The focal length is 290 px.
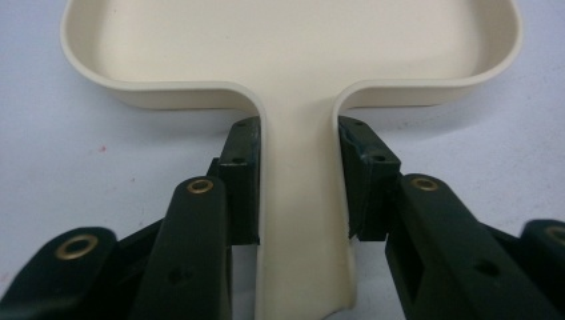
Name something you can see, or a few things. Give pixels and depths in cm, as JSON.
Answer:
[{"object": "dustpan", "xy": [293, 54], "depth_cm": 11.6}]

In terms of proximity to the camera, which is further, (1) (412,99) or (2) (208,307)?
(1) (412,99)

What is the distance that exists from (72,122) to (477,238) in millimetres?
141

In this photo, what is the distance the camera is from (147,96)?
0.317 ft

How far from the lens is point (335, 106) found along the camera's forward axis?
9.6 centimetres

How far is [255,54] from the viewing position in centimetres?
11.6

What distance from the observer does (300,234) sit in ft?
0.31

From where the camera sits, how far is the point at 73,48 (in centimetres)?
9.9

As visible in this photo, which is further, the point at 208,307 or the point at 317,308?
the point at 317,308

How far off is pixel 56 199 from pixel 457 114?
0.16 metres

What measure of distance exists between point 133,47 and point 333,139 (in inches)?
3.58

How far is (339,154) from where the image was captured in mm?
90

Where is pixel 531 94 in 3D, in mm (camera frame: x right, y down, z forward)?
(104, -28, 120)

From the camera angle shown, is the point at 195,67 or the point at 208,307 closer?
the point at 208,307

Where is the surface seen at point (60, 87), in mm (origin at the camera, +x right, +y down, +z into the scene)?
(-95, -31, 123)

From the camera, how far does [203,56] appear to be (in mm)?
116

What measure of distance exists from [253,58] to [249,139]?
0.160 ft

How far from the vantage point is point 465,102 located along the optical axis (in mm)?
119
